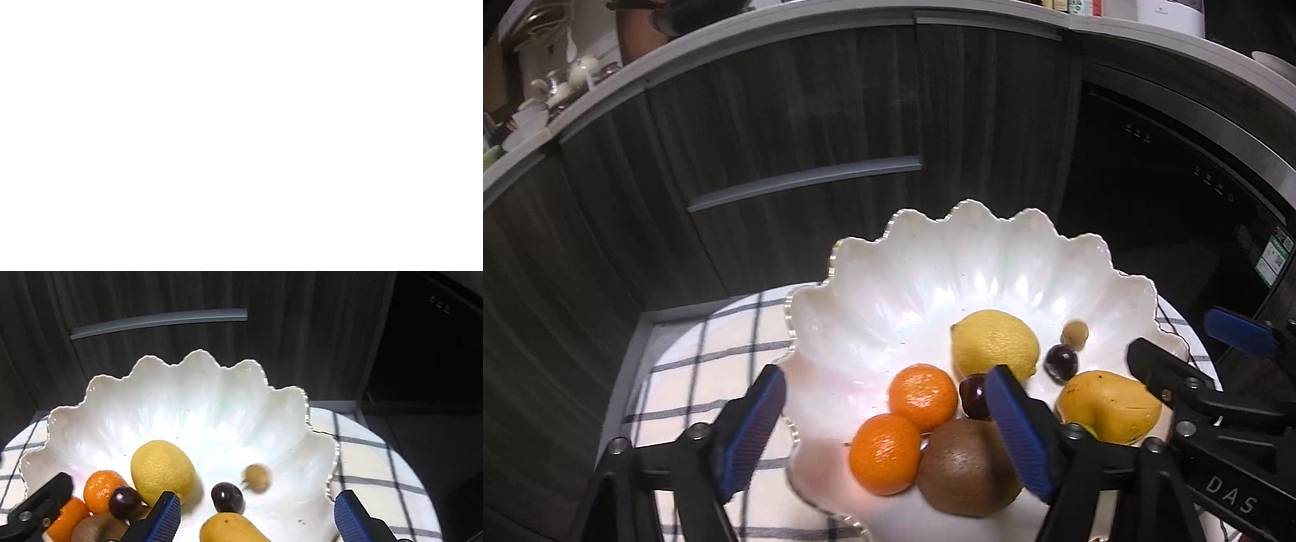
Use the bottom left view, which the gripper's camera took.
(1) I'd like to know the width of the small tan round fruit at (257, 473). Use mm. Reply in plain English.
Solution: The estimated width of the small tan round fruit at (257, 473) is 26 millimeters.
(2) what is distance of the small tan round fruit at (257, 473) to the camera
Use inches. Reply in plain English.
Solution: From the lens, the small tan round fruit at (257, 473) is about 9.0 inches away.
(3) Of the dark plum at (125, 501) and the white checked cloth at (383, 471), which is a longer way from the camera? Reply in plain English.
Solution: As for the dark plum at (125, 501) and the white checked cloth at (383, 471), the farther away is the white checked cloth.
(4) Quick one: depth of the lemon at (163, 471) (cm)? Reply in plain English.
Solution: Relative to the camera, the lemon at (163, 471) sits at a depth of 18.8 centimeters.
